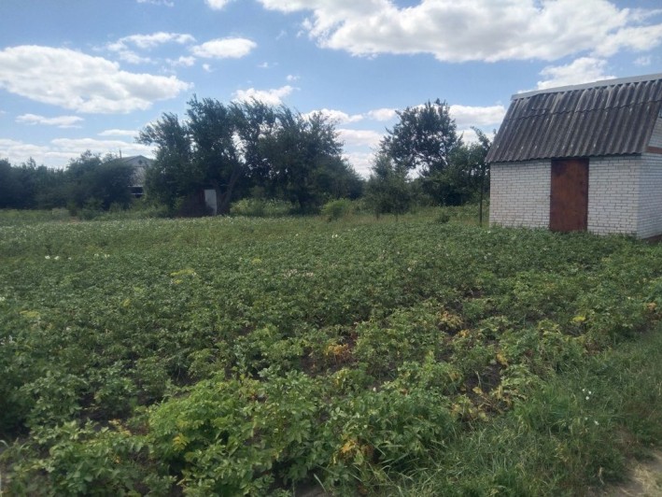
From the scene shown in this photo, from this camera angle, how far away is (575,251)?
10448 millimetres

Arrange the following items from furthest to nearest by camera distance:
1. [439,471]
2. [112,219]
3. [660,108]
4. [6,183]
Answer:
[6,183] > [112,219] > [660,108] > [439,471]

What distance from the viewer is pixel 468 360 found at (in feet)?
15.4

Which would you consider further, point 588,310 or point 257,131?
point 257,131

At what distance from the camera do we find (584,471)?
10.7 feet

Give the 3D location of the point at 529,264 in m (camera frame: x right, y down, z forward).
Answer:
(3.64, 0.30, 9.31)

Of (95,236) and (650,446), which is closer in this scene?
(650,446)

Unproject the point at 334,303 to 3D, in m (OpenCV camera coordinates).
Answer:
(0.05, 0.70, 6.50)

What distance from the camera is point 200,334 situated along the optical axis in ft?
17.8

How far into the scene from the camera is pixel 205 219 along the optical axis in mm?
27647

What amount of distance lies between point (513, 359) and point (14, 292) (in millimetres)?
7180

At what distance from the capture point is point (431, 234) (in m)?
14.0

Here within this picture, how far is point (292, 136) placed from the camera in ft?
112

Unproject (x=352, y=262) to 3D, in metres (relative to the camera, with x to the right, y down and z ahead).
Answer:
(0.39, 0.25, 9.27)

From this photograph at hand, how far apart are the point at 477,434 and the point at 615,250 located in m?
9.18

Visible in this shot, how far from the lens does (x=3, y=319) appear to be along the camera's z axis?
17.9 feet

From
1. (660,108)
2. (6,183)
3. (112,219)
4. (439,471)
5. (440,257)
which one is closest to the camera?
(439,471)

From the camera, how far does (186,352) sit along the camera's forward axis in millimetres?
5185

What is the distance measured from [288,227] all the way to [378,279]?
11.8 m

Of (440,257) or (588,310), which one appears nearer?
(588,310)

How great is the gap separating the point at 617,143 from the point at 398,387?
1256 cm

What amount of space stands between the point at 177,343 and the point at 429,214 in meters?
20.1

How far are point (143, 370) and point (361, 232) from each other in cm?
1146
